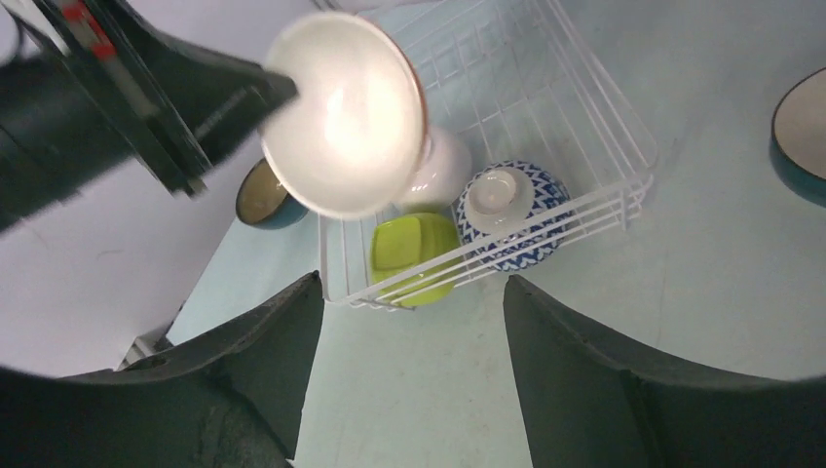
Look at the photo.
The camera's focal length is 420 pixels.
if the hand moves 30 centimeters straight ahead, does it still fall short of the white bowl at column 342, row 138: No.
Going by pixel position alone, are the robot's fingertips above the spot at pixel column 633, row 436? Yes.
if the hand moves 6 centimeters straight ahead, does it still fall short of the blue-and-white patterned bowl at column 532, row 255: Yes.
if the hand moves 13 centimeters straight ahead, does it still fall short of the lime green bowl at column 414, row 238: Yes.
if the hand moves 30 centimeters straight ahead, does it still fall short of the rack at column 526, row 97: Yes.
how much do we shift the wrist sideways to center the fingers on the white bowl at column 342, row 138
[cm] Left 4.7 centimeters.
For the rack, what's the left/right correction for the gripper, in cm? Right 13.8 centimeters.
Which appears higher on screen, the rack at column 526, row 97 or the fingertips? The rack at column 526, row 97.
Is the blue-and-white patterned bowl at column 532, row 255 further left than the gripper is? No.
